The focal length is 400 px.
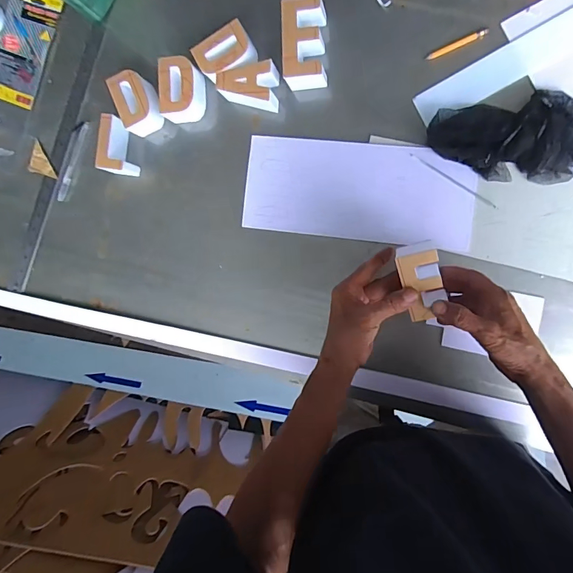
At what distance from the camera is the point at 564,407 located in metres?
0.368

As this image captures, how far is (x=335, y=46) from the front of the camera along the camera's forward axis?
588 mm

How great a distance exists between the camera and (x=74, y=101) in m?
0.696

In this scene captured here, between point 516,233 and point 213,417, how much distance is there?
118.6 centimetres

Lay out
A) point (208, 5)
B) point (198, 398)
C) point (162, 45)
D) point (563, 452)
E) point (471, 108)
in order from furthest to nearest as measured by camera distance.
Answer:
1. point (198, 398)
2. point (162, 45)
3. point (208, 5)
4. point (471, 108)
5. point (563, 452)

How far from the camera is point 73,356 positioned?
1.614 metres

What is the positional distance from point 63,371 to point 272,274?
1.284 metres

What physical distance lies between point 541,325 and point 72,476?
1299 millimetres

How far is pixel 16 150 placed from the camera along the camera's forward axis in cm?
72.4

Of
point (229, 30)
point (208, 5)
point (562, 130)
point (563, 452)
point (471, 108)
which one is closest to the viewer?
point (563, 452)

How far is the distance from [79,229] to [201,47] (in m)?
0.352

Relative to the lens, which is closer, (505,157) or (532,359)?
(532,359)

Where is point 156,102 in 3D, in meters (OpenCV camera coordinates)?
(-0.193, -0.281, 0.622)

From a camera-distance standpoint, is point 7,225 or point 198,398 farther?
point 198,398

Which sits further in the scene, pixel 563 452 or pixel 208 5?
pixel 208 5

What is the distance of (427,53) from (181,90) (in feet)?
1.191

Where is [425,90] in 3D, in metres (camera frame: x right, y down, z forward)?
(0.200, -0.280, 0.539)

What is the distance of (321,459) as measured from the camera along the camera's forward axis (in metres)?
0.449

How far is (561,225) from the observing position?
0.498 meters

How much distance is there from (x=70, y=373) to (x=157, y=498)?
25.00 inches

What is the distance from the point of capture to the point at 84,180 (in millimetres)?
704

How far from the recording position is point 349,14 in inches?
22.51

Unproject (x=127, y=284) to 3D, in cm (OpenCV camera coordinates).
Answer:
(-25.1, -0.6, 67.7)
